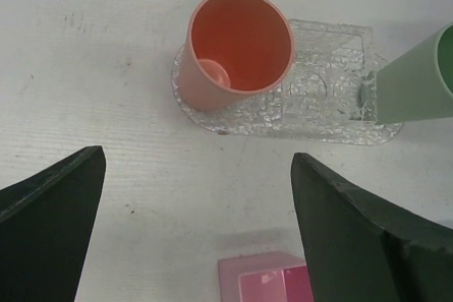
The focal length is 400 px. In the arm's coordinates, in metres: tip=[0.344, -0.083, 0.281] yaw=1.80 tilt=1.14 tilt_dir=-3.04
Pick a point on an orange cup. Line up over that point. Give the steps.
Orange cup: at (237, 55)
Where the gripper would land: (137, 189)
Error right in the image ≈ 0.090 m
Error up in the image ≈ 0.135 m
Image right, in the arm's axes = (cos(yaw), sin(yaw)) = (cos(1.80), sin(1.80)) = (-0.227, 0.974)
Image up, in the arm's axes = (-sin(yaw), cos(yaw)) = (-0.974, -0.227)
Move = error right * image right + error up * image up = 0.090 * (-0.227, 0.974) + 0.135 * (-0.974, -0.227) = (-0.152, 0.057) m
Target = tip + move = (0.344, -0.083) + (-0.152, 0.057) = (0.192, -0.026) m
Length of the move = sqrt((-0.152)^2 + 0.057^2) = 0.162 m
Lined up already (within 0.02 m)? 0.162 >= 0.02, so no
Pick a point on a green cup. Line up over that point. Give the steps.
Green cup: at (437, 80)
Where the gripper would land: (137, 189)
Error right in the image ≈ 0.240 m
Error up in the image ≈ 0.093 m
Image right, in the arm's axes = (cos(yaw), sin(yaw)) = (cos(1.80), sin(1.80)) = (-0.227, 0.974)
Image up, in the arm's axes = (-sin(yaw), cos(yaw)) = (-0.974, -0.227)
Move = error right * image right + error up * image up = 0.240 * (-0.227, 0.974) + 0.093 * (-0.974, -0.227) = (-0.145, 0.213) m
Target = tip + move = (0.344, -0.083) + (-0.145, 0.213) = (0.199, 0.130) m
Length of the move = sqrt((-0.145)^2 + 0.213^2) = 0.258 m
Lined up already (within 0.02 m)? 0.258 >= 0.02, so no
